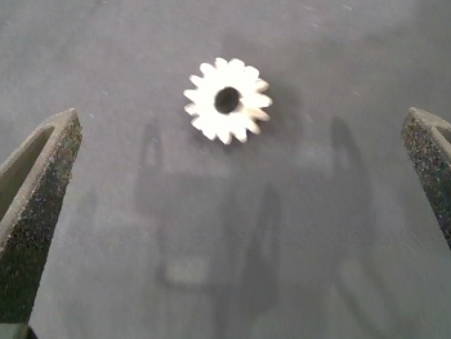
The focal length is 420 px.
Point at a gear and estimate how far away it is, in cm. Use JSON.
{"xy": [227, 106], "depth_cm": 22.1}
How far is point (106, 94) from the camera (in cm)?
24.6
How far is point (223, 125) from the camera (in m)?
0.215
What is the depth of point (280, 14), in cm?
22.7
